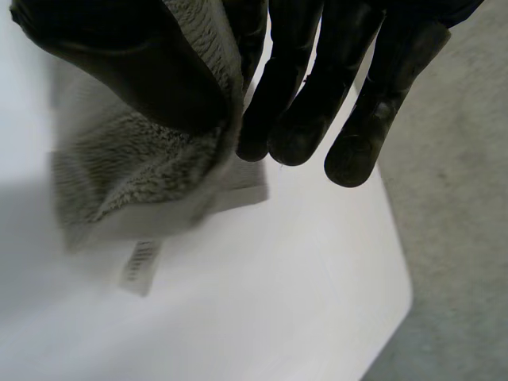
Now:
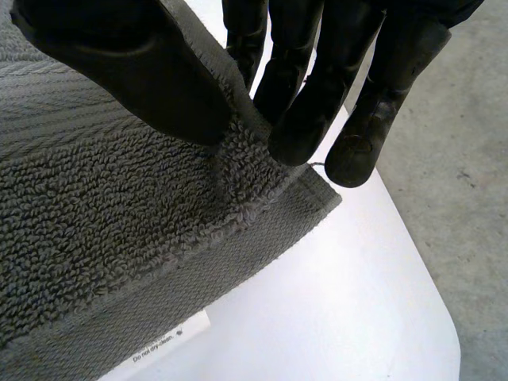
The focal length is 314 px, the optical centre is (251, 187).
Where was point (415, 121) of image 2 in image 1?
[413, 125]
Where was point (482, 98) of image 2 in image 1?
[467, 116]
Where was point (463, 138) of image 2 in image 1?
[446, 146]
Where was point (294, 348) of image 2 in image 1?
[275, 260]
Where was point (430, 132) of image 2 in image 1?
[423, 136]
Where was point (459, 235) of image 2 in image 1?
[429, 221]
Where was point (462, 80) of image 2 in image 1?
[454, 99]
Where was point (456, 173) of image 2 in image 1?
[436, 172]
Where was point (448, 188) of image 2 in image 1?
[427, 183]
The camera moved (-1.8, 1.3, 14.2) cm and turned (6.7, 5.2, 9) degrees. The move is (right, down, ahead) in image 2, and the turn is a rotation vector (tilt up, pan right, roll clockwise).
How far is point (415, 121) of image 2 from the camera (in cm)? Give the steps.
In image 1: (413, 125)
Lens distortion: small
Corrected for the turn = (413, 125) rotated by (-6.7, -5.2, -9) degrees = (368, 143)
Shift in x = 368 - 415 = -47 px
Pixels from centre = 368 - 251 = 117 px
Depth = (focal length * move right - pixels from centre * move ahead) / shift = (314 * (-1.8) - 117 * 14.2) / (-47) = (-565.2 - 1661.4) / (-47) = -2226.6 / (-47) = 47.4 cm
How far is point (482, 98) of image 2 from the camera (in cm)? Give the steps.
In image 1: (467, 116)
Lens distortion: small
Corrected for the turn = (467, 116) rotated by (-6.7, -5.2, -9) degrees = (413, 128)
Shift in x = 413 - 482 = -69 px
Pixels from centre = 413 - 251 = 162 px
Depth = (focal length * move right - pixels from centre * move ahead) / shift = (314 * (-1.8) - 162 * 14.2) / (-69) = (-565.2 - 2300.4) / (-69) = -2865.6 / (-69) = 41.5 cm
